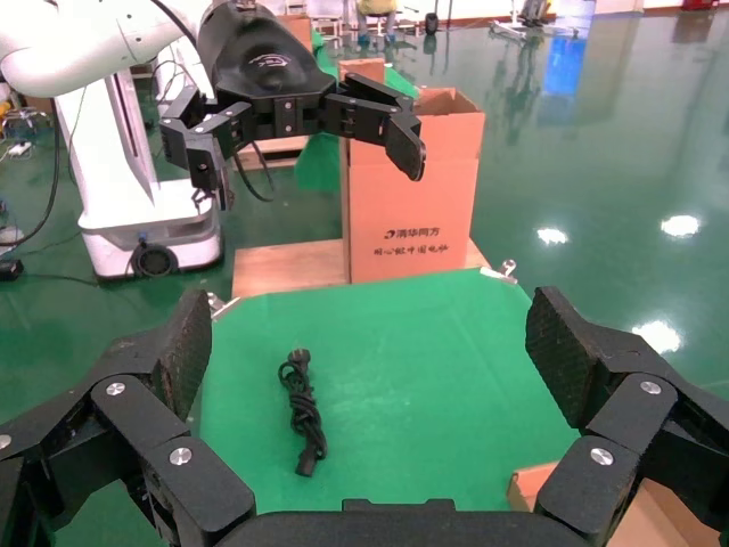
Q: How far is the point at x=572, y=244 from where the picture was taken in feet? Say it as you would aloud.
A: Seven feet
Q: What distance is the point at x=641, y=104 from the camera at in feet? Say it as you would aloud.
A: Twelve feet
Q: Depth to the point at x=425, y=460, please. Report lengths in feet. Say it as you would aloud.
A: Two feet
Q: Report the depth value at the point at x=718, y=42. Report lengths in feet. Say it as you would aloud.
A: Seventeen feet
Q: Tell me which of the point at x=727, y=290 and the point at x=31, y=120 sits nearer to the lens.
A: The point at x=727, y=290
